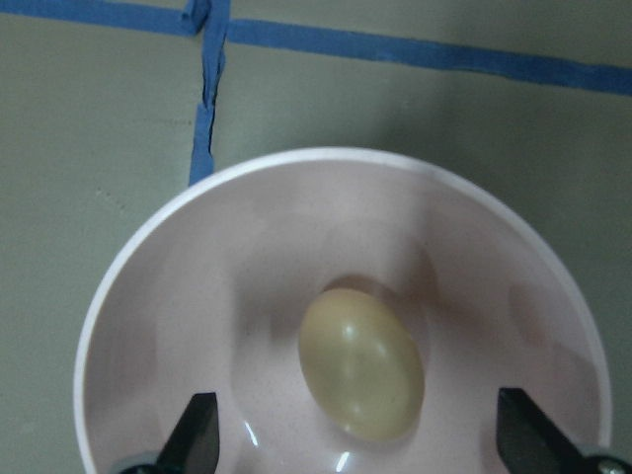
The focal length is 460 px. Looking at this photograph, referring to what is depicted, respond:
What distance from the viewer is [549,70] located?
17.8 centimetres

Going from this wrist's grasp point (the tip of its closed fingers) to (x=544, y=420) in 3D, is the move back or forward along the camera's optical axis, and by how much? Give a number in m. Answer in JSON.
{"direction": "back", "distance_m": 0.036}

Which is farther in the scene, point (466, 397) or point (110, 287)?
point (466, 397)

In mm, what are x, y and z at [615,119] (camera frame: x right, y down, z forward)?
(116, -46, 178)

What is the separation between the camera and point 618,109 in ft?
0.58

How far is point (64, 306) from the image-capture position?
0.677 ft

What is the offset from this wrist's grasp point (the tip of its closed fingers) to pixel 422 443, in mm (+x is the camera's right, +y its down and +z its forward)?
(30, 26, 26)

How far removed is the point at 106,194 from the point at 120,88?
4.5cm

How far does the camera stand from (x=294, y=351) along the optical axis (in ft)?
0.63

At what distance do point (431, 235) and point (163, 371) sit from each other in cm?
10.7

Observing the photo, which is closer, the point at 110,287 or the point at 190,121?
the point at 110,287

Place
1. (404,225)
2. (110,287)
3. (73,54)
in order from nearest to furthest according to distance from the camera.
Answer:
(110,287)
(404,225)
(73,54)

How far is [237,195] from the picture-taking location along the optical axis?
144 mm

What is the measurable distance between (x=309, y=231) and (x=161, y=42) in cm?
9.9

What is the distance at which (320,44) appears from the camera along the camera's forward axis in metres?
0.18

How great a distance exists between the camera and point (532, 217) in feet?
0.61

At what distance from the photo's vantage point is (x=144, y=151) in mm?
194

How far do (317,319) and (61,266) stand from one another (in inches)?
4.77

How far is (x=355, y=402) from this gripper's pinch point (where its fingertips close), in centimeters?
0.3

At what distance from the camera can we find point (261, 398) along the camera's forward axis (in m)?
0.19

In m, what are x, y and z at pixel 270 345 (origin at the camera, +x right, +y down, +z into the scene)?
(-0.020, 0.045, 0.192)

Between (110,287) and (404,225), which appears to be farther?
(404,225)

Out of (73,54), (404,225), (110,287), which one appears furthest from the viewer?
(73,54)

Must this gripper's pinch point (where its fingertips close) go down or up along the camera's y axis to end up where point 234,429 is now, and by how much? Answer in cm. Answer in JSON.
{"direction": "down", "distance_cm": 2.1}

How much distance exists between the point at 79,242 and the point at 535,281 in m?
0.18

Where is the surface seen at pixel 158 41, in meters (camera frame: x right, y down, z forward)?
(-0.065, -0.080, 0.187)

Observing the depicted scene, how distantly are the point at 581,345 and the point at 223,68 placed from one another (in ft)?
0.53
